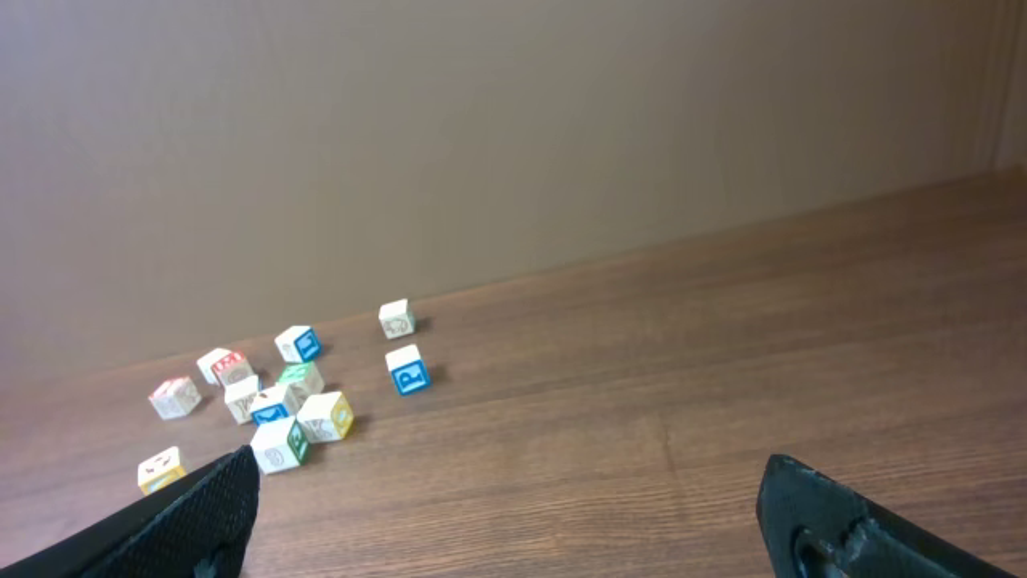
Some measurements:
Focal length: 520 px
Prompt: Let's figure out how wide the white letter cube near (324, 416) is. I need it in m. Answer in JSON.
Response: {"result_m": 0.043}

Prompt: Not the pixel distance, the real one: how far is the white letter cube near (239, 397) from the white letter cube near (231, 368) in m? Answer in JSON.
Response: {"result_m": 0.083}

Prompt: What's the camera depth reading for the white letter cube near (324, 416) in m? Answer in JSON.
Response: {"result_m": 0.417}

